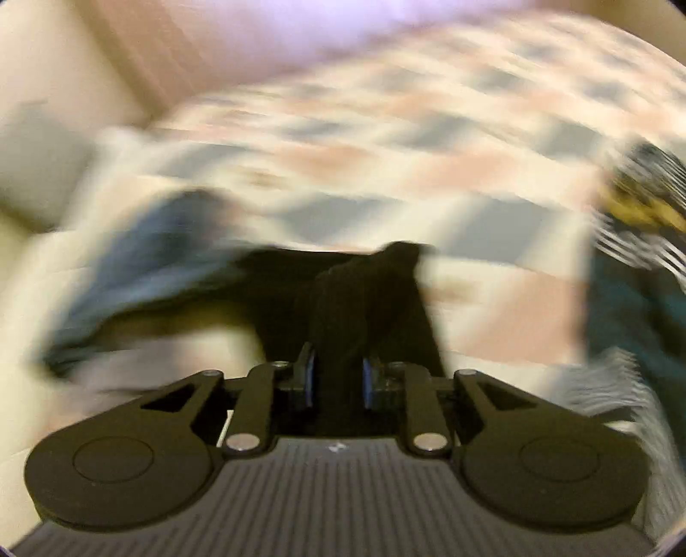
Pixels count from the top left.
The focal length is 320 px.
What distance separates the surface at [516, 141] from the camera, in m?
Looks like 0.443 m.

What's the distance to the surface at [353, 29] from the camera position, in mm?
The surface at [353, 29] sits about 1186 mm away.

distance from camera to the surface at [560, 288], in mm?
Its depth is about 303 mm.

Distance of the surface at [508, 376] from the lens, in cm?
Roughly 28.4 cm.

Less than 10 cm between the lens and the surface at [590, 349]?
no

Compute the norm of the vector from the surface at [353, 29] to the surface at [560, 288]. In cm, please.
That's roughly 150.1 cm.

